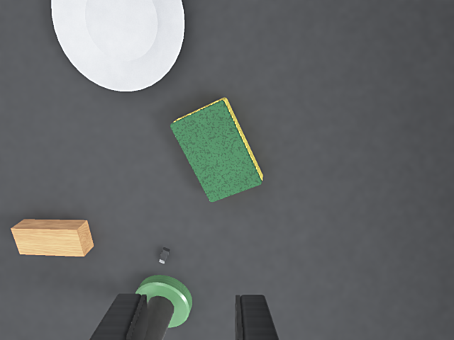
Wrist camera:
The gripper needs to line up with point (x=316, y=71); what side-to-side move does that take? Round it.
0.11 metres to the right.
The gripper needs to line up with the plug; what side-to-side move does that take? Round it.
0.08 metres to the left.
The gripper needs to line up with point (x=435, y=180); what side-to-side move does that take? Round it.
0.26 metres to the right.
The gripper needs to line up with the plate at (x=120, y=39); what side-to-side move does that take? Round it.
0.11 metres to the left.
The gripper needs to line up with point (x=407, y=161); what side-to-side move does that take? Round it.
0.23 metres to the right.
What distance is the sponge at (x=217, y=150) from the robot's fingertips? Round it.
0.30 metres.
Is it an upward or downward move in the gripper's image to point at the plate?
Up.
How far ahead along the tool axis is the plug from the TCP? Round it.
0.35 metres.
